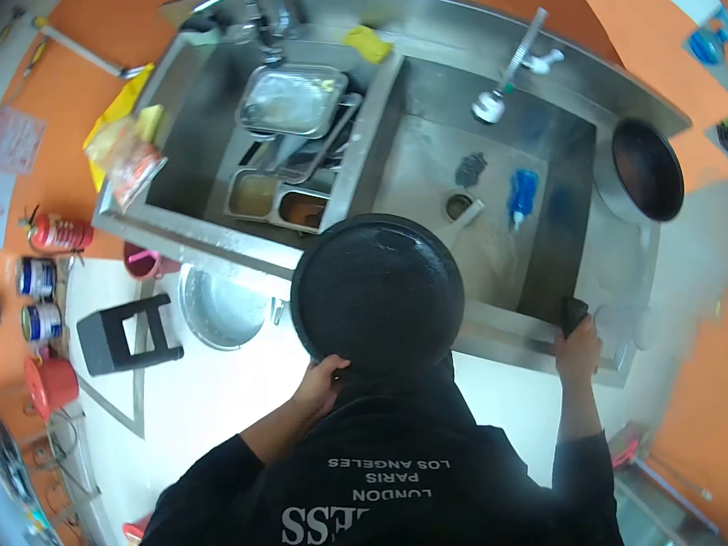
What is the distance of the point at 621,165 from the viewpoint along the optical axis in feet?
1.596

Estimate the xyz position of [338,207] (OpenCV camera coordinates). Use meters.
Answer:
(-0.050, -0.127, 0.607)

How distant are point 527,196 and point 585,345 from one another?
50.0cm

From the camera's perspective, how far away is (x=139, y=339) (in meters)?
1.440

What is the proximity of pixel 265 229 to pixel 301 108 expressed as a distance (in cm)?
36.1

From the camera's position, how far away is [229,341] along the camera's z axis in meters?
1.292

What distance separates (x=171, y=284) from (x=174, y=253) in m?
1.044

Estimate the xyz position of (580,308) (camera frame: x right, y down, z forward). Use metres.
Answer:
(0.409, 0.068, 0.496)

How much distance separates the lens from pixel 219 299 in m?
1.354

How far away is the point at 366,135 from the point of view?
0.603 m

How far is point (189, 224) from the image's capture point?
0.641 metres

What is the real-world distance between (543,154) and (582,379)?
0.676 meters

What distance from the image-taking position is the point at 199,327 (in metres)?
1.243

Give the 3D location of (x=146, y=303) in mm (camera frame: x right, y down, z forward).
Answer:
(-1240, 165, 1481)

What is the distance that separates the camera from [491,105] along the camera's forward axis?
45.2 centimetres

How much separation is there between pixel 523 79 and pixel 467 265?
0.554 metres

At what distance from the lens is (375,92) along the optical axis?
597 millimetres
